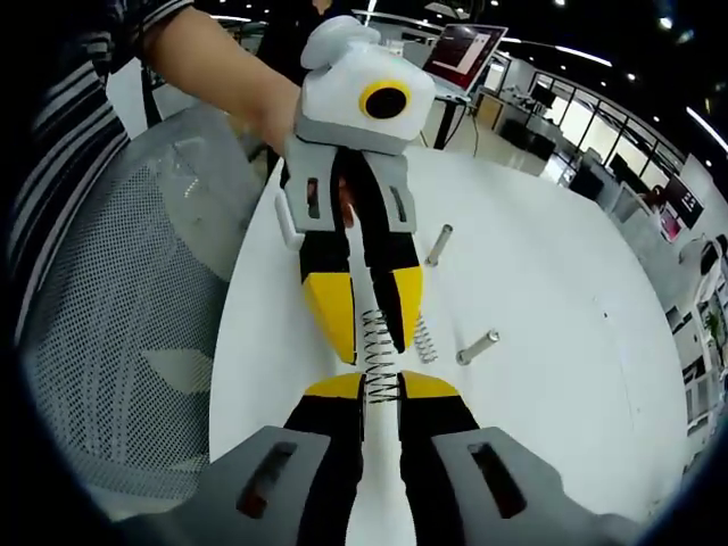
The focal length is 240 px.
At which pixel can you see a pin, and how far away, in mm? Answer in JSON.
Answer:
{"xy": [478, 347], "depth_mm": 186}

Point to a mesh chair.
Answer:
(126, 330)

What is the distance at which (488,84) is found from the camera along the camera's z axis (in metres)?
3.650

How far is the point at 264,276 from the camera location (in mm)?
240

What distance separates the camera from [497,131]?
370.6 centimetres

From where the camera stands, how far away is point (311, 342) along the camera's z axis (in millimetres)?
204

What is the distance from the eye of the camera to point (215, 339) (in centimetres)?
21.5

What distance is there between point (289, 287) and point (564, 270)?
44.4 centimetres

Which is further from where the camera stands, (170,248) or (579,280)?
(579,280)

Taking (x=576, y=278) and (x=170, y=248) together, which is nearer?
(x=170, y=248)

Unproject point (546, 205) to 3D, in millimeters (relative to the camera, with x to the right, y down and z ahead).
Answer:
(449, -169, 493)

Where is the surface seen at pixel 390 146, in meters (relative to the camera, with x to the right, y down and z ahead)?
(0.011, -0.080, 0.140)

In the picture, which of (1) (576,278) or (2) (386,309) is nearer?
(2) (386,309)

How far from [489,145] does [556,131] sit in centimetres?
206.4

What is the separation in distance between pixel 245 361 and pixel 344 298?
0.135 metres

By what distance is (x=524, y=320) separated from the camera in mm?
255

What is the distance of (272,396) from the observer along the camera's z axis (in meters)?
0.167

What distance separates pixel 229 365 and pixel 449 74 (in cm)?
77.7

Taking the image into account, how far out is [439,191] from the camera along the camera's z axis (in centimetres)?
40.6
